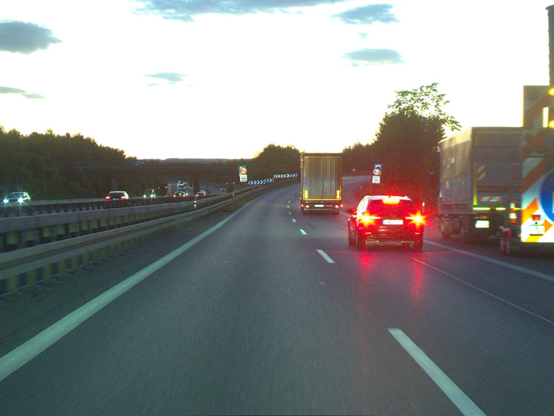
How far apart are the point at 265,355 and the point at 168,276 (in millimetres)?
10290

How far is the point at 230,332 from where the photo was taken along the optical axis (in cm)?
1286

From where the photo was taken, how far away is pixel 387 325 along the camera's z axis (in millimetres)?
13645

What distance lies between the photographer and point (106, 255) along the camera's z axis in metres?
24.9

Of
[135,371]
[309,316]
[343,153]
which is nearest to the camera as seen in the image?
[135,371]

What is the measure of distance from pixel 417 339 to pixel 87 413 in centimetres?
501

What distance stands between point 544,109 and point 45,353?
18.6m

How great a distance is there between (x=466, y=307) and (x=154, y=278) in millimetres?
6448

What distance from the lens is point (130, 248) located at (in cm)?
2878

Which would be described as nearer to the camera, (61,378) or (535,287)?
(61,378)

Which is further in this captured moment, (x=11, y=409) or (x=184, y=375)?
(x=184, y=375)

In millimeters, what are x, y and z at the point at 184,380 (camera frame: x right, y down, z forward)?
(-752, 1392, 9653)

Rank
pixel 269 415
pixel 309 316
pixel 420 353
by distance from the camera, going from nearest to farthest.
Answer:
1. pixel 269 415
2. pixel 420 353
3. pixel 309 316

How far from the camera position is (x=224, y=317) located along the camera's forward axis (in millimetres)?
14330

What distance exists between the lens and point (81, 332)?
12.8m

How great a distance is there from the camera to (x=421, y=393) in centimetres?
905

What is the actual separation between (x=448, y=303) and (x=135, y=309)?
171 inches

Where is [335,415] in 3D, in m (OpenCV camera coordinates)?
(0.40, 1.41, 8.15)

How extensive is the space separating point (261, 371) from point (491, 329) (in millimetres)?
4032

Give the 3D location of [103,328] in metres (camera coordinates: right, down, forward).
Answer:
(-1.92, 1.32, 13.07)

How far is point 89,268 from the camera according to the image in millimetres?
22279

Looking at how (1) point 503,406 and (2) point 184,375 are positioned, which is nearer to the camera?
(1) point 503,406

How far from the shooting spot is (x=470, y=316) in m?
14.7
